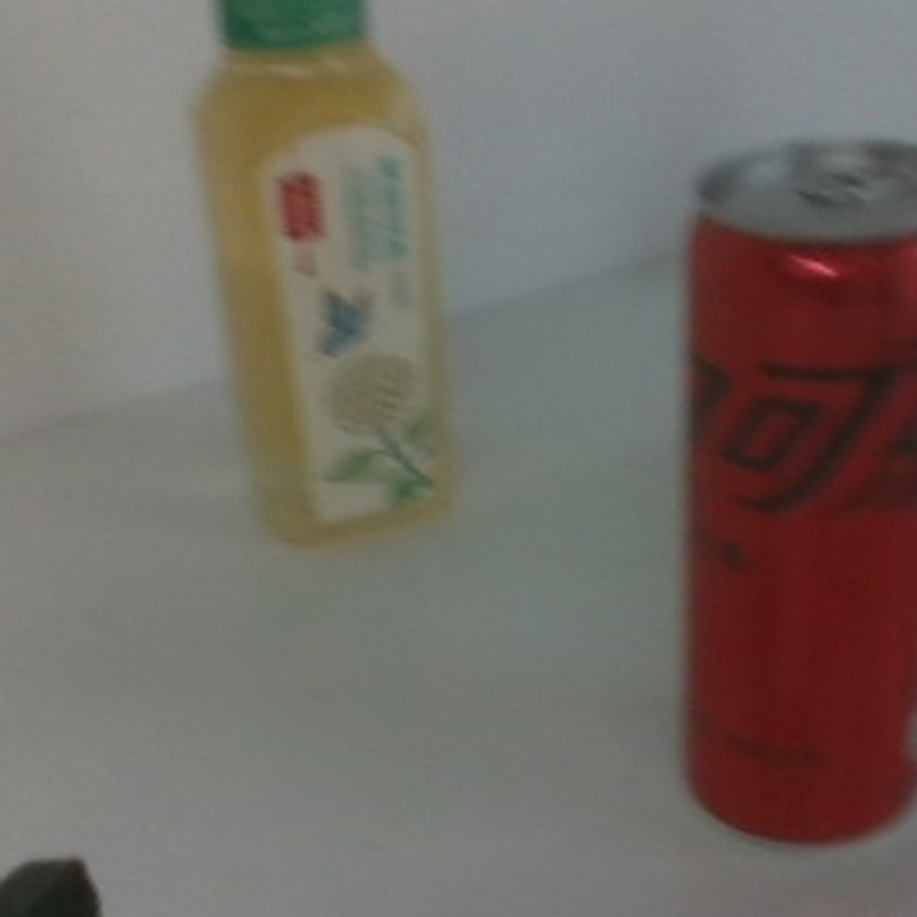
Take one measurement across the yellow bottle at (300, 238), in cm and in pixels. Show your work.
Physical size ≈ 6.3 cm
Edge pixels: (214, 251), (430, 219)
Size in pixels = √((430 − 214)² + (251 − 219)²) = 218 px
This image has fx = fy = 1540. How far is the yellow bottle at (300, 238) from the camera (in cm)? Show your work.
Distance = focal length × physical size ÷ size in pixels = 1540 × 6.3 ÷ 218 = 44.5 cm
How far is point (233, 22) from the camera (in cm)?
41.7
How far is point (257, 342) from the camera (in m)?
0.46
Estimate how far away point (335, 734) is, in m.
0.42
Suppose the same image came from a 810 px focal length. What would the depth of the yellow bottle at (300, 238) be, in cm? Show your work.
Distance = focal length × physical size ÷ size in pixels = 810 × 6.3 ÷ 218 = 23.4 cm
